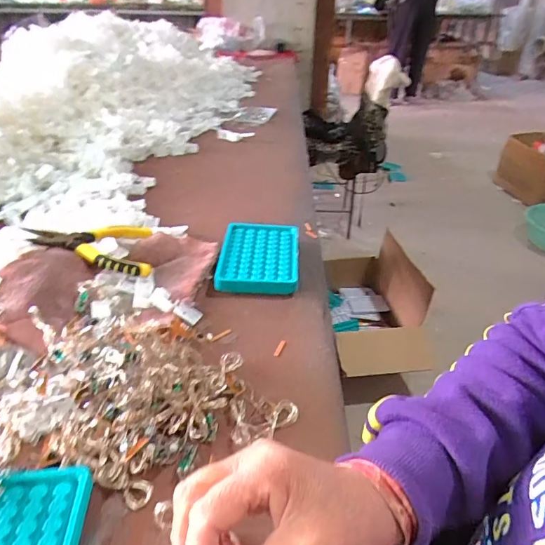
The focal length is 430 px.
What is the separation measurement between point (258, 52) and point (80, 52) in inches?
44.85

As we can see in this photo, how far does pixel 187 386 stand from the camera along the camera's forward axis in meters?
0.359

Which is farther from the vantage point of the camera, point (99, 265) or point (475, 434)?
point (99, 265)

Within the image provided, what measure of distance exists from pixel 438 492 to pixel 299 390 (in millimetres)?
160

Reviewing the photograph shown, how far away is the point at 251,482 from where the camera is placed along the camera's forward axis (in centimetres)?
20.7

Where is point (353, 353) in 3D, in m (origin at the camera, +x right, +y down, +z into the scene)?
(0.230, 0.232, 1.222)

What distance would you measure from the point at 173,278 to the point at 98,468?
0.243 meters

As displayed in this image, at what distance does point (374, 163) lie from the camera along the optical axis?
193.3cm

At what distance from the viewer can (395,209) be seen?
7.581ft

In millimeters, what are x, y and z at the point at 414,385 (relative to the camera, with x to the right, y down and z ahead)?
(404, 322, 1224)

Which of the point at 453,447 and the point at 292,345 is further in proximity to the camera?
the point at 292,345

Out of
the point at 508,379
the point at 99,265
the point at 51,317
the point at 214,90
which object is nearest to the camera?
the point at 508,379

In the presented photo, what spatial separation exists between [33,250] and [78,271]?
5.4 centimetres

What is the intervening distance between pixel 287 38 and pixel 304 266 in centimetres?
187.1

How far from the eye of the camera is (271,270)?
0.517m

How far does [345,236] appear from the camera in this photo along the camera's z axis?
82.22 inches

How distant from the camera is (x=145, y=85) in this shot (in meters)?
1.056

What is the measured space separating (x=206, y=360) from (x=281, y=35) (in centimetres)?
201.1

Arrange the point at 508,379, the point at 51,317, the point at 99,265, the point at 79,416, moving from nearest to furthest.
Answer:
the point at 508,379 < the point at 79,416 < the point at 51,317 < the point at 99,265

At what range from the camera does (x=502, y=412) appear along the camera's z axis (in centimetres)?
27.6

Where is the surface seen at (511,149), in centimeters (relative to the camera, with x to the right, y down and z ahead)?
(138.9, -71.7, 248.9)

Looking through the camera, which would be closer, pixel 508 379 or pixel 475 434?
pixel 475 434

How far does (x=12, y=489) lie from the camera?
0.973 ft
